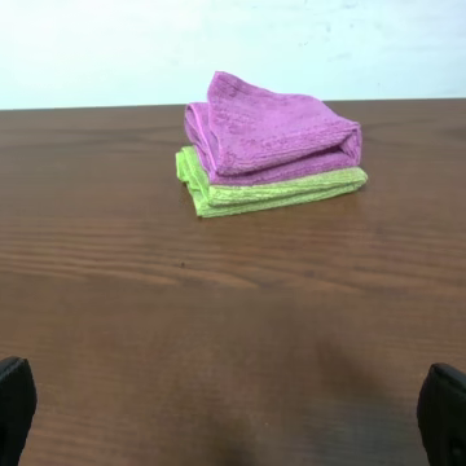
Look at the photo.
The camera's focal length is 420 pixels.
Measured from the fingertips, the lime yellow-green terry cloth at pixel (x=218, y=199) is 28.1 centimetres away.
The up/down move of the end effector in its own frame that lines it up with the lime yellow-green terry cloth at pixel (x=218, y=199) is 6.4 centimetres down.
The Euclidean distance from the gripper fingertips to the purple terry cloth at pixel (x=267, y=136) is 30.0 centimetres.
